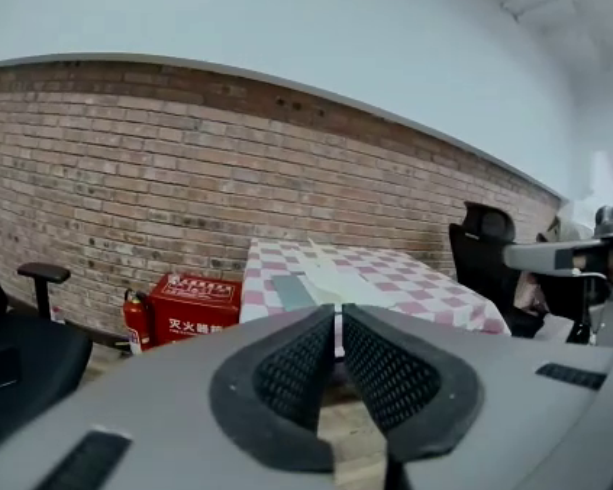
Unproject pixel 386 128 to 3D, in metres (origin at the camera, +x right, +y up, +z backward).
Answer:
(0.400, 0.586, -0.950)

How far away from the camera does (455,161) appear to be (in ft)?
3.60

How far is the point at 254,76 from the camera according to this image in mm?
689

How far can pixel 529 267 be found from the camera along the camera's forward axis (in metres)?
0.15

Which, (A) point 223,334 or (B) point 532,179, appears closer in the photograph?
(A) point 223,334

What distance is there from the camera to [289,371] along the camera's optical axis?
0.08m

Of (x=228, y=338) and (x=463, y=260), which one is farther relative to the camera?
(x=463, y=260)

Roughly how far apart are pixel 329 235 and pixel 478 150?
1037 millimetres

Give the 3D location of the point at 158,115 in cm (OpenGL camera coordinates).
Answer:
(-65.0, 51.2, -74.6)

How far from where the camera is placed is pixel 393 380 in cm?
7.2

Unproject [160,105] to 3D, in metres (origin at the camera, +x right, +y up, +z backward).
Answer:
(-0.647, 0.554, -0.733)

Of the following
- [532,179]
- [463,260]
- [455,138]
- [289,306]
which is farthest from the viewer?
[532,179]

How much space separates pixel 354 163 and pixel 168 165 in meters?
0.84

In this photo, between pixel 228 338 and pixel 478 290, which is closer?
pixel 228 338

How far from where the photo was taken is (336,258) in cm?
90.8

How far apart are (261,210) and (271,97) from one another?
505mm

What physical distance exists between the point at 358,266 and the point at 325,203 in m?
0.34

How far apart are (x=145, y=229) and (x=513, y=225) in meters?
1.67

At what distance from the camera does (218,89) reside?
759mm

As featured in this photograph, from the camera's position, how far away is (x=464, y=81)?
32.01 inches

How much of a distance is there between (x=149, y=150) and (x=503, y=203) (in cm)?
230.7

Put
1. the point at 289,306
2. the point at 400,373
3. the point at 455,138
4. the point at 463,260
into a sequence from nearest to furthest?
the point at 400,373, the point at 289,306, the point at 455,138, the point at 463,260

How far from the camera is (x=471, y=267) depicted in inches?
39.67
